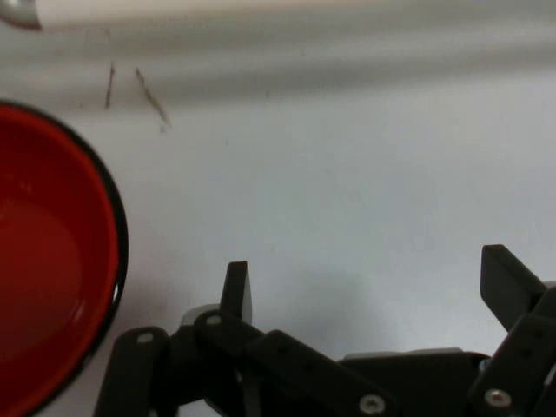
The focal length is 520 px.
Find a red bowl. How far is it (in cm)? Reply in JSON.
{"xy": [48, 261], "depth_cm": 25.9}
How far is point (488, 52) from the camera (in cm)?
31.9
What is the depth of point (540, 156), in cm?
29.7
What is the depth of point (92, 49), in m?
0.314
